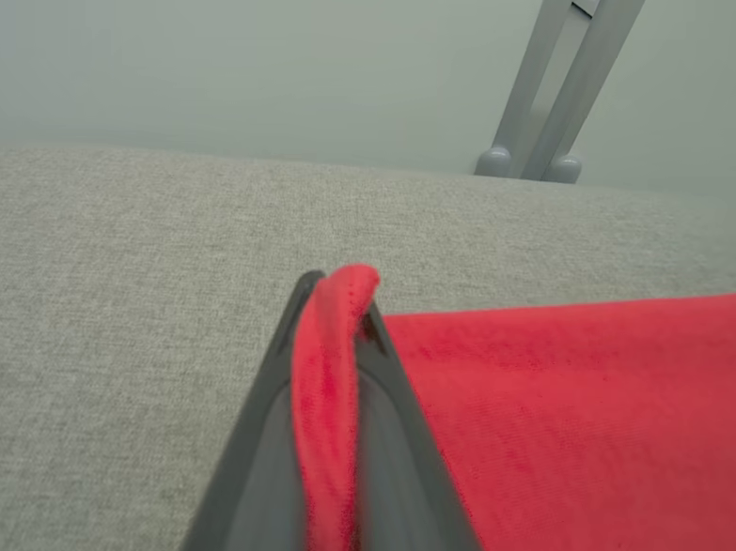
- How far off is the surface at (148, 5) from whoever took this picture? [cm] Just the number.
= 41.9
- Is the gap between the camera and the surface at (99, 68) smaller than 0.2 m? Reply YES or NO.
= NO
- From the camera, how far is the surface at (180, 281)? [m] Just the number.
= 0.171
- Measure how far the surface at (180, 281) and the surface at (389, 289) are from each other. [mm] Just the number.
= 82
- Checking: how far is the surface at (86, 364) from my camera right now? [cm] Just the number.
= 13.9
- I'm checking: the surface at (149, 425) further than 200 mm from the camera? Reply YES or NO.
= NO
